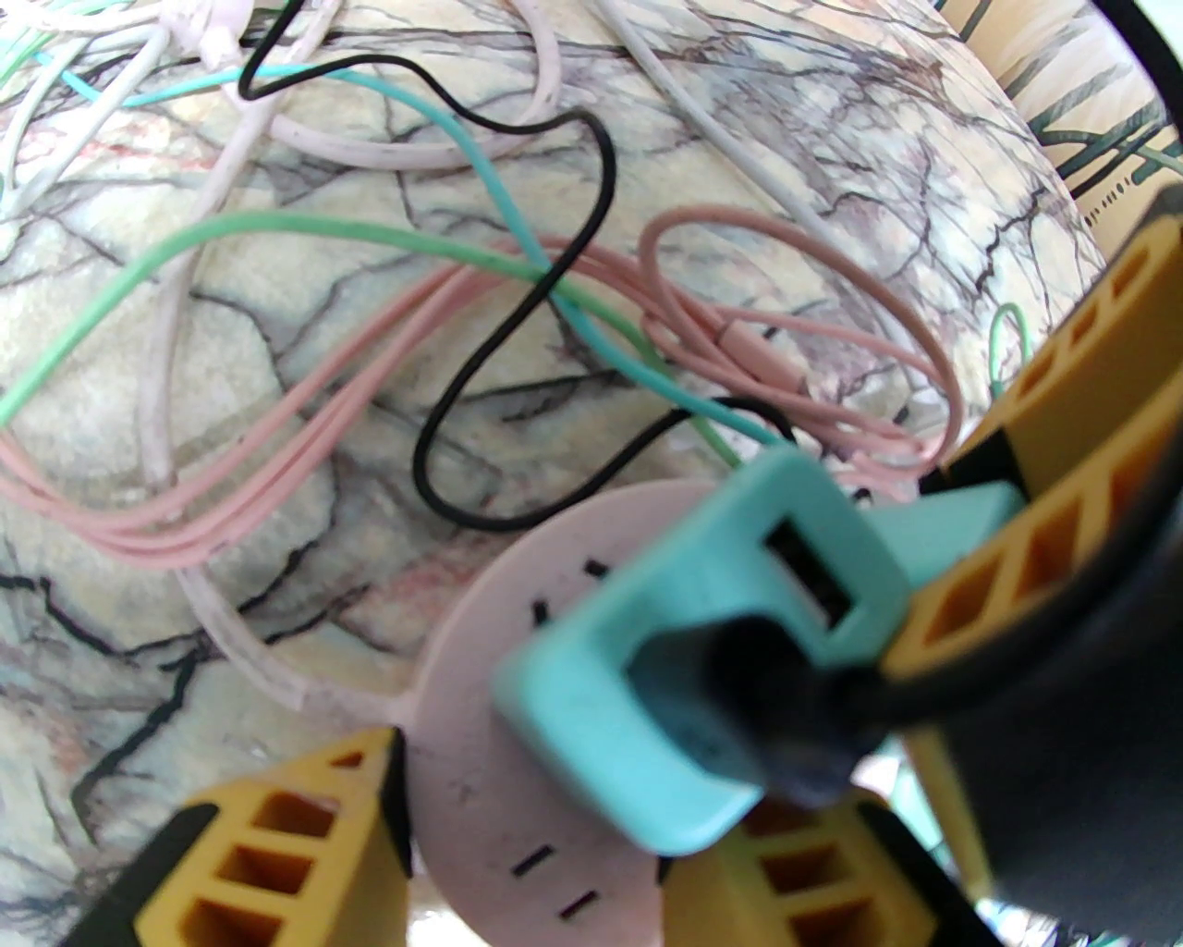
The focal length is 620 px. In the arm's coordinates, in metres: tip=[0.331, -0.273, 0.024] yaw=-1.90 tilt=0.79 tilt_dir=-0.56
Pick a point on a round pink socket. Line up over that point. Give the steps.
Round pink socket: at (531, 869)
Going straight down, the gripper lands at: (506, 740)
Error right in the image ≈ 0.002 m
Error up in the image ≈ -0.022 m
Image right, in the arm's axes = (cos(yaw), sin(yaw)) = (cos(-1.90), sin(-1.90)) = (-0.323, -0.946)
Image up, in the arm's axes = (-sin(yaw), cos(yaw)) = (0.946, -0.323)
Move = error right * image right + error up * image up = 0.002 * (-0.323, -0.946) + (-0.022) * (0.946, -0.323) = (-0.021, 0.005) m
Goal = tip + move = (0.331, -0.273) + (-0.021, 0.005) = (0.310, -0.268) m
Distance to move = sqrt((-0.021)^2 + 0.005^2) = 0.022 m
Already lined up (within 0.02 m)? 0.022 >= 0.02, so no
